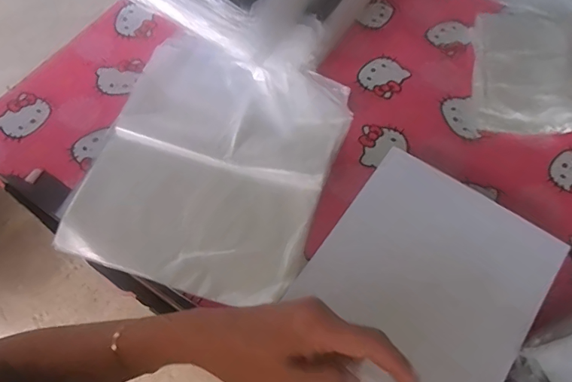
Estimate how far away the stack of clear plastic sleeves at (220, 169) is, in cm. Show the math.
Opposite edges: (273, 65), (191, 296)
Real size ≈ 35.1 cm
Apparent size = √((273 - 191)² + (296 - 65)²) = 245 px
Focal length ≈ 450 px
Distance from the camera = focal length × real size / apparent size = 450 × 35.1 / 245 = 64.5 cm
